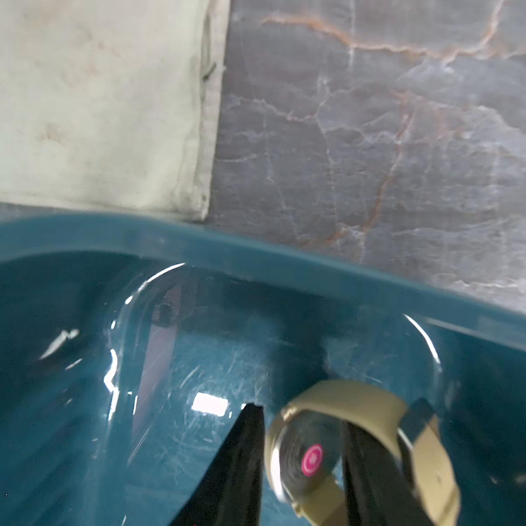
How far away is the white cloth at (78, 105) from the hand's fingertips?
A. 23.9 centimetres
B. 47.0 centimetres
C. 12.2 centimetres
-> C.
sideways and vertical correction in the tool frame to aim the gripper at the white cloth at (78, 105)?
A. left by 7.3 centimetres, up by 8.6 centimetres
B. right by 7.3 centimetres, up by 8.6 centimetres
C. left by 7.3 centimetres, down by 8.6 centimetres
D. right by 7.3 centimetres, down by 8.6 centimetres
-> A.
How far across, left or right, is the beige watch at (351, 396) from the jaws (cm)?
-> right by 1.7 centimetres
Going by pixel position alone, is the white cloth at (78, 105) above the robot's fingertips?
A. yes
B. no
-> A.
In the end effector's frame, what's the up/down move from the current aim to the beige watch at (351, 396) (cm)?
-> up by 0.8 centimetres
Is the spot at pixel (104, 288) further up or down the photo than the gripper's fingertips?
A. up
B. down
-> A.
